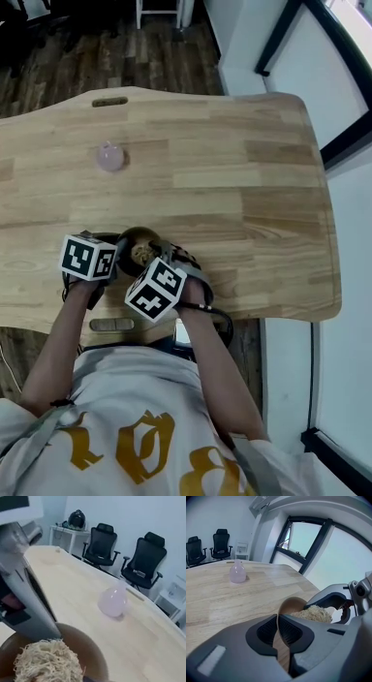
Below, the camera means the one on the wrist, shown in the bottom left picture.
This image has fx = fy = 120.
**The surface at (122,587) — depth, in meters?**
Roughly 0.331 m

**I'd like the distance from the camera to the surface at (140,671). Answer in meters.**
Roughly 0.215 m

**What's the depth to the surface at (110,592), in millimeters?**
Roughly 342 mm

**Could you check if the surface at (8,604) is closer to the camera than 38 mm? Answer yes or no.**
No

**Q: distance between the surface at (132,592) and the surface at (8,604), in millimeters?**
Roughly 533 mm

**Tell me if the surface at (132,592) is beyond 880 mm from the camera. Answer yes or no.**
No

